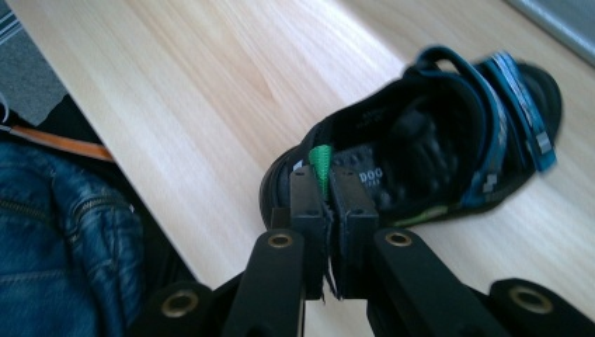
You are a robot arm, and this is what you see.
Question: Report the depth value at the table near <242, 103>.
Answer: 23.0 cm.

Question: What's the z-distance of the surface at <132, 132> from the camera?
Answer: 23.5 cm.

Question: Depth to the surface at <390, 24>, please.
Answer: 22.9 cm.

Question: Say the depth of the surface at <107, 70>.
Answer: 24.8 cm.

